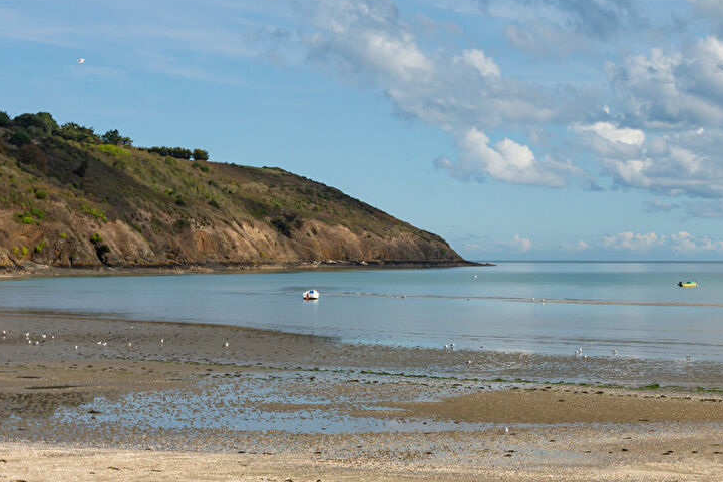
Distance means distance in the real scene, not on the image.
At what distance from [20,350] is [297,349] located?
11.1 m

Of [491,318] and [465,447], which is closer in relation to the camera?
[465,447]

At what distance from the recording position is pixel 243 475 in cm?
1761

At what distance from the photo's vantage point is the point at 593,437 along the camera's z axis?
75.0 ft

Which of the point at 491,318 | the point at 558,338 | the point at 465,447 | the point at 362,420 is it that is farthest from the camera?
the point at 491,318

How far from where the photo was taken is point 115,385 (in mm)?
32942

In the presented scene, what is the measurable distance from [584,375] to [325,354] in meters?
12.8

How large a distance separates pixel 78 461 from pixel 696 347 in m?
33.7

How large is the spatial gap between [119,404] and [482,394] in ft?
33.1

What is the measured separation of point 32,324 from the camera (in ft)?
193

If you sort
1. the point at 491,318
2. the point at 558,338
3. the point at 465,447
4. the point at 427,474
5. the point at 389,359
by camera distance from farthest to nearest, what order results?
the point at 491,318, the point at 558,338, the point at 389,359, the point at 465,447, the point at 427,474

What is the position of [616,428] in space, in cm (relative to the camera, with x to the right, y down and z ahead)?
(603, 447, 2409)

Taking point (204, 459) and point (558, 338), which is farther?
point (558, 338)

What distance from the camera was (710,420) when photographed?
25047 mm

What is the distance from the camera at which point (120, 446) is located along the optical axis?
22.1 metres

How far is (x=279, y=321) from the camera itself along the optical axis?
216ft

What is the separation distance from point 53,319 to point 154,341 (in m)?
16.1

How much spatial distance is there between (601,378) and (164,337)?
25.1 m

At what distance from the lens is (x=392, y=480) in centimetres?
1743

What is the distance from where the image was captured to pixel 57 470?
59.6ft

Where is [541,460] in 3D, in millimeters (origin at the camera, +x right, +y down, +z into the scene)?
(3523, 4294, 19973)

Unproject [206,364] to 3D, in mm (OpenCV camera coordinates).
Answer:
(-5679, 4624, 39843)

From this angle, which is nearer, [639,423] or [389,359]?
[639,423]
